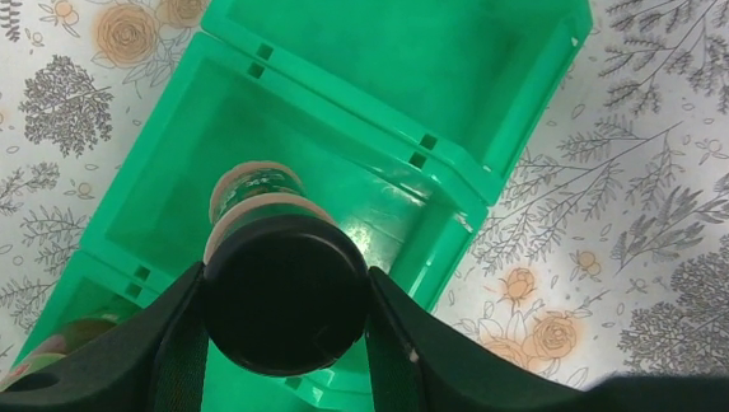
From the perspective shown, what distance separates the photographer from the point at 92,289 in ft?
0.83

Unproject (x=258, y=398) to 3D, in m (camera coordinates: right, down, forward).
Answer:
(-0.066, 0.119, 0.332)

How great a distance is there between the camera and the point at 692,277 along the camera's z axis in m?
0.36

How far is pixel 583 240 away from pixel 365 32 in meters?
0.19

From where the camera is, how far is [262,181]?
0.612ft

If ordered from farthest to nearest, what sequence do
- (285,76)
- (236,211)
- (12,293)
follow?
(12,293) > (285,76) > (236,211)

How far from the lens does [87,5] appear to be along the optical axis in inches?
12.69

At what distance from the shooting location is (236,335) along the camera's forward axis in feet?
0.41

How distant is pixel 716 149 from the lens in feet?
1.20

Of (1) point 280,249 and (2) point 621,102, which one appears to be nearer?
(1) point 280,249

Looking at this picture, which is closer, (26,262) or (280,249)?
(280,249)

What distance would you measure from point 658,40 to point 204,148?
0.29 meters

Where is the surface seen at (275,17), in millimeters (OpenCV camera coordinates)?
(-55, -116, 332)

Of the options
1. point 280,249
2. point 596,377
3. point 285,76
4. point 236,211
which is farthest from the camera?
point 596,377

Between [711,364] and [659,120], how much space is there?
155 millimetres

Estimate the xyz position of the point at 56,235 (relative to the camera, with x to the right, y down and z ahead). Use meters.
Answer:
(-0.193, 0.019, 0.321)

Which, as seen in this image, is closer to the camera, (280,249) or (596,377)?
(280,249)

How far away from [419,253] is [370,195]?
5.0cm

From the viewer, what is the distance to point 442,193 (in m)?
0.28

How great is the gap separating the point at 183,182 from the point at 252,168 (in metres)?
0.13

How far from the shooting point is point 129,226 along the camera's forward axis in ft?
0.87

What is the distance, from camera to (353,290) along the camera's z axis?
0.423 ft

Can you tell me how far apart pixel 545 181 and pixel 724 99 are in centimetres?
12.3
